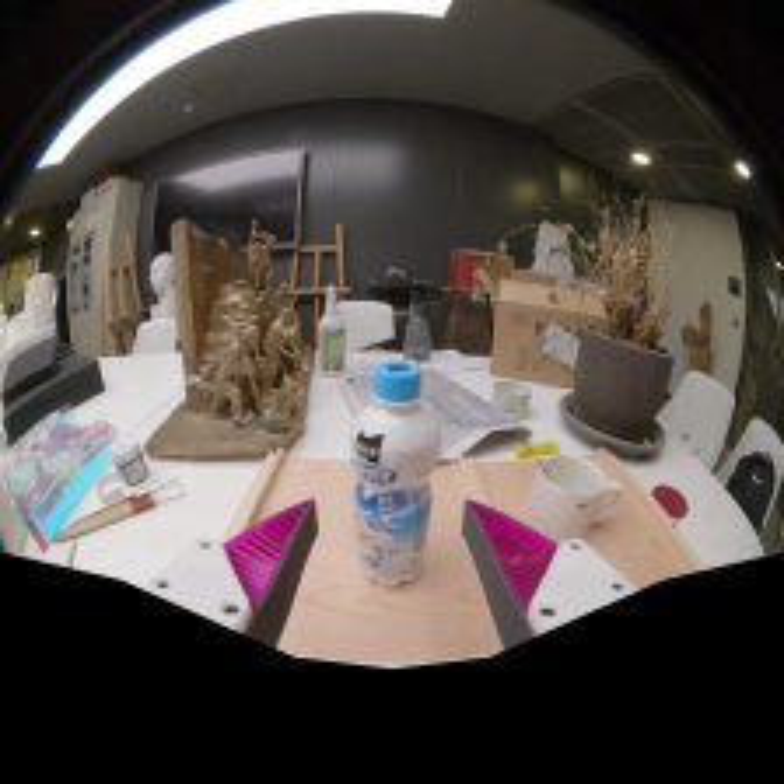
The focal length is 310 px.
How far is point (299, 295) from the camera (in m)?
2.327
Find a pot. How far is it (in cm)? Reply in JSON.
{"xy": [621, 383], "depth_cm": 42.1}
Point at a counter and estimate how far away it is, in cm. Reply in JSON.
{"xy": [236, 481], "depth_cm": 37.8}
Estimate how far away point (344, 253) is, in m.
2.233
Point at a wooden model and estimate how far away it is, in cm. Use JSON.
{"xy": [239, 362], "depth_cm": 43.8}
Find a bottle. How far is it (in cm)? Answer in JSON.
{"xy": [393, 477], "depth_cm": 19.5}
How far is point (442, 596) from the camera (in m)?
0.236
